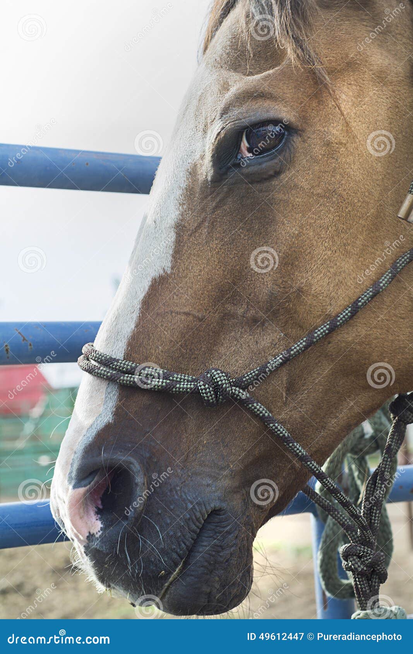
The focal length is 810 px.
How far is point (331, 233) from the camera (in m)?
0.59
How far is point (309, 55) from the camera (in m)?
0.60
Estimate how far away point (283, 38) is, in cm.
60.5
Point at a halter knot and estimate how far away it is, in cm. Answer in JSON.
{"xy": [363, 560], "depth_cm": 62.3}
